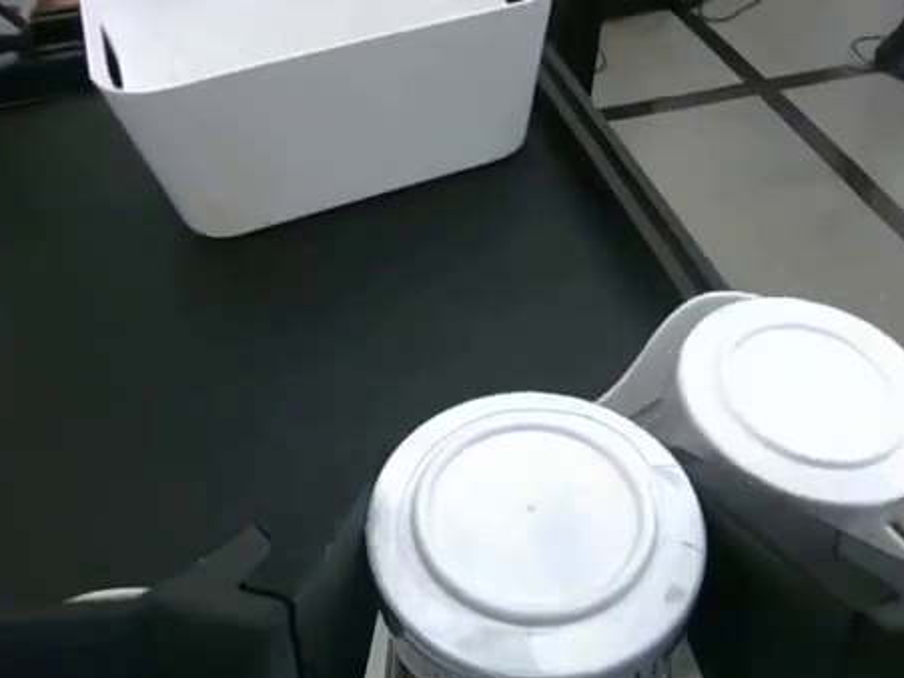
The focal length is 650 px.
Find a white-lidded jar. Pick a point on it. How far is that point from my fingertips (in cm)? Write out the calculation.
Where the fingertips would meet: pixel (528, 476), depth ≈ 10.9 cm
White-lidded jar: pixel (536, 532), depth ≈ 8.4 cm
Forward = object depth - fingertip depth = 8.4 - 10.9 = -2.5 cm
Right of the fingertips ≈ -0.1 cm
Down from the fingertips ≈ 0.3 cm
Distance = √(forward² + right² + down²) = √((-2.5)² + (-0.1)² + 0.3²) = 2.5 cm
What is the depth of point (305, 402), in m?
0.257
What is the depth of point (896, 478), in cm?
10.4
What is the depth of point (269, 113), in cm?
26.3
